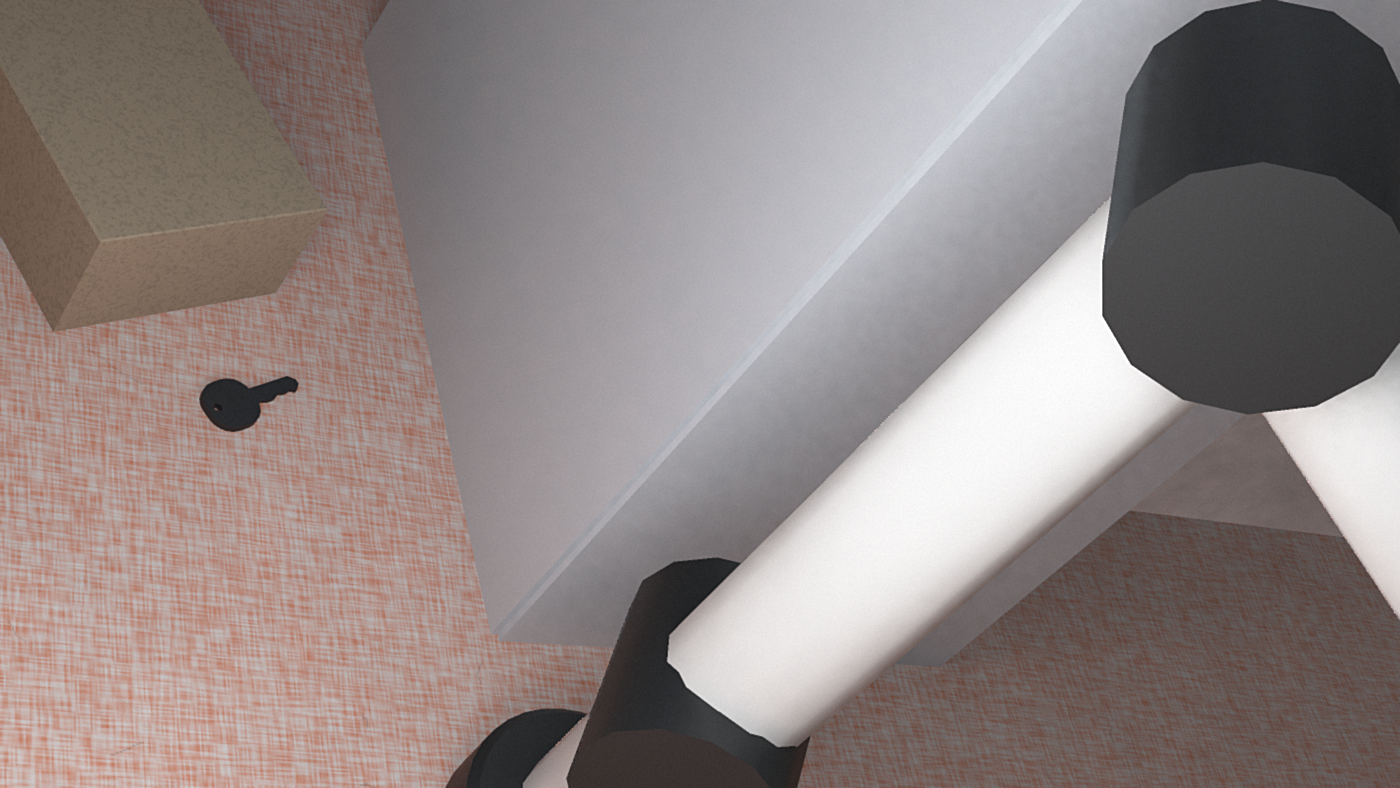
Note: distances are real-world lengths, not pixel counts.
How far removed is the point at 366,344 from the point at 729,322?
0.258m

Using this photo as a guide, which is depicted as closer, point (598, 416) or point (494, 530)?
point (598, 416)

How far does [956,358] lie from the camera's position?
2.075 feet

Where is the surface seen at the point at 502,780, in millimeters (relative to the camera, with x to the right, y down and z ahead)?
(-80, 158, 816)

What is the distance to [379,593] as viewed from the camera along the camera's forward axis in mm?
884

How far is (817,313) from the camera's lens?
752 millimetres

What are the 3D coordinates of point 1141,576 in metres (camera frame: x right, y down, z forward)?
(0.264, 0.109, 1.197)

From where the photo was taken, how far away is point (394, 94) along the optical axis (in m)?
1.060

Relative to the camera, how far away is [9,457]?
0.824 metres

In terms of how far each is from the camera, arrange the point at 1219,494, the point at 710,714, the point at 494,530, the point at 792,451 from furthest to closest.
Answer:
the point at 1219,494 → the point at 494,530 → the point at 792,451 → the point at 710,714

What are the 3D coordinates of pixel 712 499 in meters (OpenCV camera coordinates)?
(0.005, 0.045, 0.848)

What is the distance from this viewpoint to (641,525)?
2.791 feet

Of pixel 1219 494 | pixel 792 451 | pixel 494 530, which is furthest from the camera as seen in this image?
pixel 1219 494

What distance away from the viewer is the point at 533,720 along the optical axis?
2.765 feet

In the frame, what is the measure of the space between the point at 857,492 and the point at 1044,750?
0.448 metres

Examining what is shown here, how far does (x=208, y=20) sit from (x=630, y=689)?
41.5 centimetres

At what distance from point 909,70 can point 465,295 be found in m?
0.326

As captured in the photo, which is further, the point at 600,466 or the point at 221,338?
the point at 221,338

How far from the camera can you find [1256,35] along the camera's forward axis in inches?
22.34

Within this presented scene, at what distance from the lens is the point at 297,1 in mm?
1096

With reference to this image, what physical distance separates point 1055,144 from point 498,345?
323mm

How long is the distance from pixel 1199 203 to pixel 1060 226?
21.9cm

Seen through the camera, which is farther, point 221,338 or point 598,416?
point 221,338
